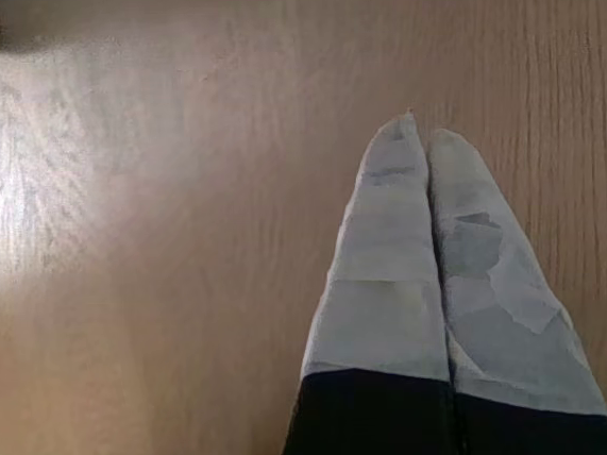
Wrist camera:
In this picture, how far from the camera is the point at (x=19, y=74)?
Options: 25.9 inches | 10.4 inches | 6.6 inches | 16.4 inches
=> 25.9 inches
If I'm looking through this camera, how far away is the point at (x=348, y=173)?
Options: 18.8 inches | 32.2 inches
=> 18.8 inches
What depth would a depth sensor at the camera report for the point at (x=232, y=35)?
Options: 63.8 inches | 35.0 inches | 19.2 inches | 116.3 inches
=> 19.2 inches
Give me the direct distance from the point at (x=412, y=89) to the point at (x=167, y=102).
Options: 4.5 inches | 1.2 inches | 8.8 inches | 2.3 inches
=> 8.8 inches
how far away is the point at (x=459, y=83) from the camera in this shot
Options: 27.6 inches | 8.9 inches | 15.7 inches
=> 15.7 inches
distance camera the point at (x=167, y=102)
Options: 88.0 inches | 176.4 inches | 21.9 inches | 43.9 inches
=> 21.9 inches
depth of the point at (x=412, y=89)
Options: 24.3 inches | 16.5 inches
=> 16.5 inches
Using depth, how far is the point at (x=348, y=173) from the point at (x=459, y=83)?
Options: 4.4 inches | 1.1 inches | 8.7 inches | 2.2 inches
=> 4.4 inches
